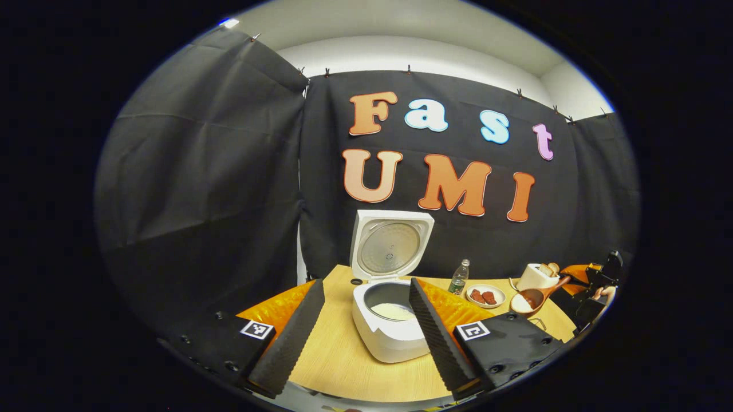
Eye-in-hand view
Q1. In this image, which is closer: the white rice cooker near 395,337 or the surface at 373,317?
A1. white rice cooker near 395,337

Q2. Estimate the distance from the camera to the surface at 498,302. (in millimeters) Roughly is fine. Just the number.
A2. 526

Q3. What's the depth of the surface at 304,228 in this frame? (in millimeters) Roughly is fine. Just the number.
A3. 1066

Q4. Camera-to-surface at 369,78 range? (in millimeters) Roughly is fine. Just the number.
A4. 841

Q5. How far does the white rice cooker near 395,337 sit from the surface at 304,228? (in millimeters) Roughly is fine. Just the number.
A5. 925

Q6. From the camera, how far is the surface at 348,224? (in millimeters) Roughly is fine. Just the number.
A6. 1014

